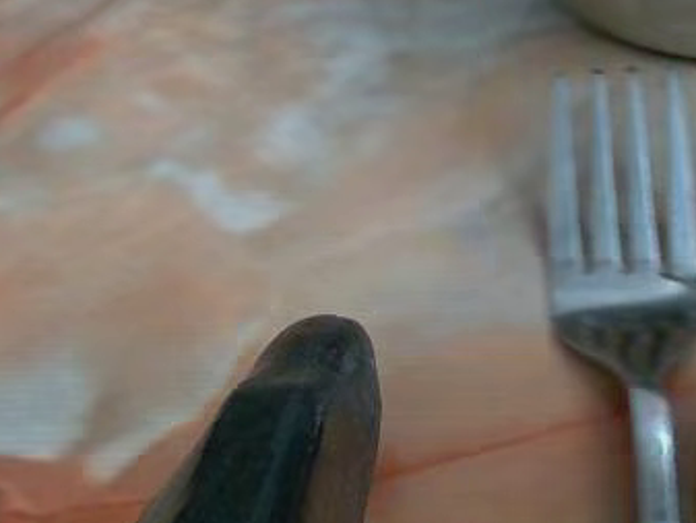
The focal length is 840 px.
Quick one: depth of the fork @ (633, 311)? about 11.7 cm
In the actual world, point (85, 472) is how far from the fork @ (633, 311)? about 8.0 cm
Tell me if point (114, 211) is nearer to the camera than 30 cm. yes
